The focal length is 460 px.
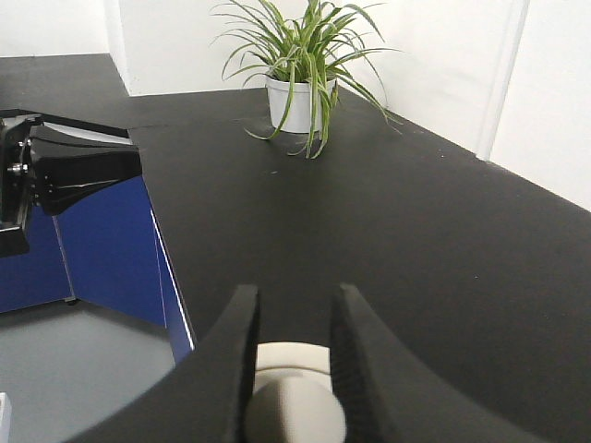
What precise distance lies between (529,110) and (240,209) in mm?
610

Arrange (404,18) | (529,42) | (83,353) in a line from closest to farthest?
(529,42) < (404,18) < (83,353)

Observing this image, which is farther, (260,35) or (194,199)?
(260,35)

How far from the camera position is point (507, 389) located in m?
0.49

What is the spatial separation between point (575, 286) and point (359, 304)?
0.68 meters

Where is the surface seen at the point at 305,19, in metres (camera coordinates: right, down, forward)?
(0.022, -0.433, 1.071)

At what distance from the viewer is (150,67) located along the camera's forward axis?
133.8 centimetres

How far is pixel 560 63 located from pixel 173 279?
775 millimetres

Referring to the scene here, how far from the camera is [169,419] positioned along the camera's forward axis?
66 mm

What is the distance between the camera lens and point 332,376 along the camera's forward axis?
0.11 metres

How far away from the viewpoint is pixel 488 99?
3.336 ft

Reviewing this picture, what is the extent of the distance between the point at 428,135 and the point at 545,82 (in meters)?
0.31

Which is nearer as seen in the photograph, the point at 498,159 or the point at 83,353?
the point at 498,159

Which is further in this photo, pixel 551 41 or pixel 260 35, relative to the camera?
pixel 260 35

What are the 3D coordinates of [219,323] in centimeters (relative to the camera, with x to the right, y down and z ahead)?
(-1.6, 2.5, 9.9)

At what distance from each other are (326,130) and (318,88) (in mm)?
98

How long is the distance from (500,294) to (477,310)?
0.06 m

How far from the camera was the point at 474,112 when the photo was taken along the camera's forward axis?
1.06 m

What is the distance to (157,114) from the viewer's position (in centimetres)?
122.2

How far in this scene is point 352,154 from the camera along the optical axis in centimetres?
103.5

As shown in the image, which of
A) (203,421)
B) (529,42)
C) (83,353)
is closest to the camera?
(203,421)

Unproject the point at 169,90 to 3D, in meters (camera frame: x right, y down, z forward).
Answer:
(-0.380, -0.349, 1.391)

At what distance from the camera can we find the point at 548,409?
470 mm
